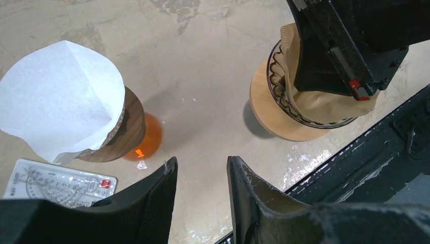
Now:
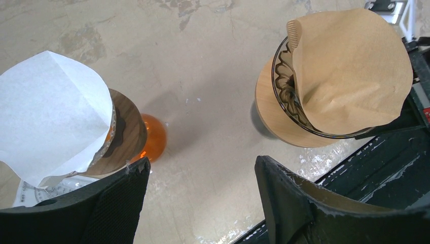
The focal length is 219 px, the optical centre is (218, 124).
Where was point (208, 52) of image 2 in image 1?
[204, 56]
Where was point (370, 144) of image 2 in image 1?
[351, 145]
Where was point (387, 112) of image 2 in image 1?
[364, 106]
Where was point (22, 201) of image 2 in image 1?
[12, 194]
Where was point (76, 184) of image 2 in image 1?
[70, 178]
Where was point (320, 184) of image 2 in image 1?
[306, 181]
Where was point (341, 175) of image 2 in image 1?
[325, 173]
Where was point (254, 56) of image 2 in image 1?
[247, 61]
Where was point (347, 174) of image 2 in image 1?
[331, 173]
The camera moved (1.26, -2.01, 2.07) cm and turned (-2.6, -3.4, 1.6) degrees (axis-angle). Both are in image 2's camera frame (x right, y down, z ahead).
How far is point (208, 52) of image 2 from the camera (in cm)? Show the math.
Match in image 1: (204, 56)
Lens distortion: small
With the camera's turn undone = (204, 56) rotated by (2.6, 3.4, -1.6) degrees = (215, 45)
Disparity in x = 215 - 208 = 7 px, too small to triangulate
Depth ≈ 40.6 cm
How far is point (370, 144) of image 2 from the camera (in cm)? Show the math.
Match in image 1: (351, 145)
Lens distortion: small
With the camera's turn undone = (351, 145) rotated by (2.6, 3.4, -1.6) degrees = (369, 132)
Disparity in y = 132 - 144 = -12 px
Pixels from centre = 132 - 124 = 8 px
Depth = (focal length × move down - pixels from centre × move ahead) / disparity = (219 × (-2.01) - 8 × 2.07) / (-12) = (-440.19 - 16.56) / (-12) = -456.75 / (-12) = 38.1 cm
